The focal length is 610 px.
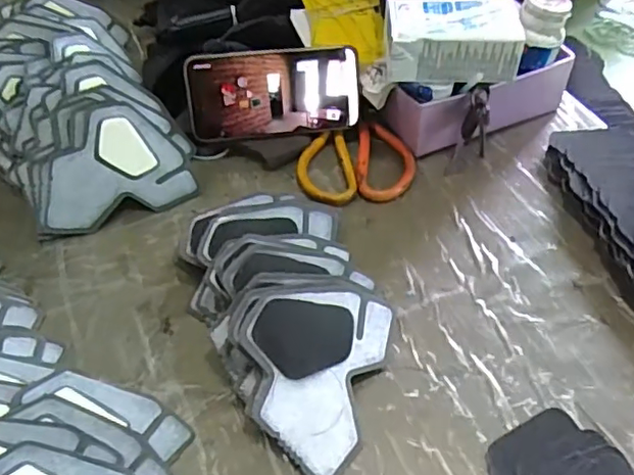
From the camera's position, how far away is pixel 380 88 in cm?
53.7

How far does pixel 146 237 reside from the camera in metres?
0.521

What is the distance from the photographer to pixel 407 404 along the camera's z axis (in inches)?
16.09

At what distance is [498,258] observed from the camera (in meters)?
0.483

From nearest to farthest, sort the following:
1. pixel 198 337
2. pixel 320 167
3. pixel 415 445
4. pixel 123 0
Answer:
pixel 415 445
pixel 198 337
pixel 320 167
pixel 123 0

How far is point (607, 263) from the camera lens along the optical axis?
47.1 centimetres

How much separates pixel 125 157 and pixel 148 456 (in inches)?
10.16

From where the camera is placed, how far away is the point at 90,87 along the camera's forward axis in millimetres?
550

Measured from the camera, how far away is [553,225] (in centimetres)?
50.3

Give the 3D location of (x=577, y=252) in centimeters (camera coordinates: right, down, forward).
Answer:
(20.8, 1.2, 48.2)

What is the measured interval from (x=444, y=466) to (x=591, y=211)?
9.38 inches

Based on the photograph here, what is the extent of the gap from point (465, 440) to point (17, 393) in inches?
11.40

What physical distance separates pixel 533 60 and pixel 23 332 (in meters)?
0.476

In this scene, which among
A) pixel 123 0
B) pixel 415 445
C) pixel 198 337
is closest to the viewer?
pixel 415 445

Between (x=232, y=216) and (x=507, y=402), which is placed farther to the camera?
(x=232, y=216)

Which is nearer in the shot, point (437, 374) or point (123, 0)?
point (437, 374)

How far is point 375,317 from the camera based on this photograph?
1.422 feet

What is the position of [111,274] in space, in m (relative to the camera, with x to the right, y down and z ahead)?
(-0.166, 0.030, 0.495)

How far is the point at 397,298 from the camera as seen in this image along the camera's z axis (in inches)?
18.17

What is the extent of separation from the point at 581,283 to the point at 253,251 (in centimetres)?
25.1

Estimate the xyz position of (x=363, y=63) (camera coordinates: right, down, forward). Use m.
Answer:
(0.043, -0.160, 0.556)

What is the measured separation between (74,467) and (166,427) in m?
0.059

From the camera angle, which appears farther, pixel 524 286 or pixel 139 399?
pixel 524 286
